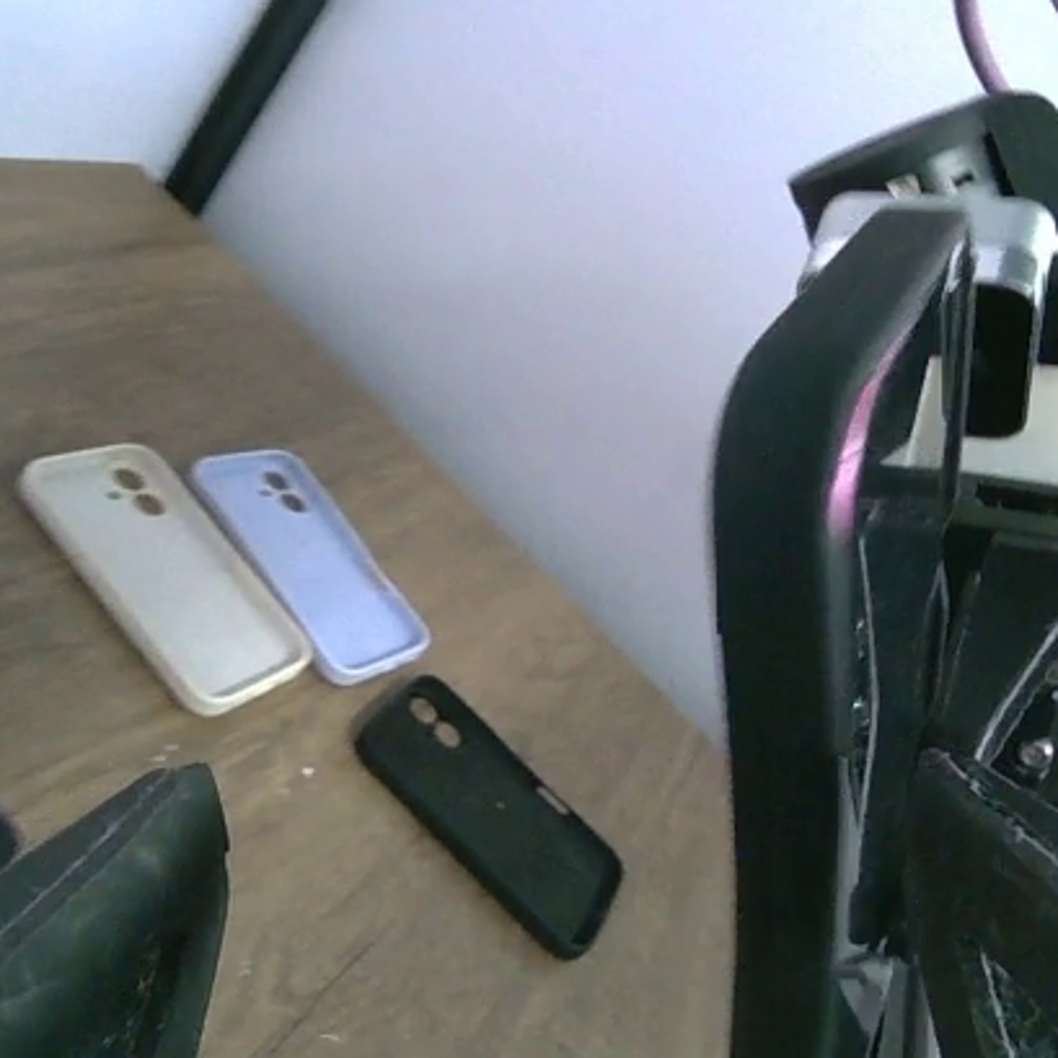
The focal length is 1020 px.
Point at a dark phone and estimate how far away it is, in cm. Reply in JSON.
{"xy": [539, 860], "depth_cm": 50.9}
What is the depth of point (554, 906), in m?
0.493
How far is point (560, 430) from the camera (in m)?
0.761
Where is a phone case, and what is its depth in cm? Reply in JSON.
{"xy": [195, 609], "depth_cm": 48.3}
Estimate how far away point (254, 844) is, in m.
0.417
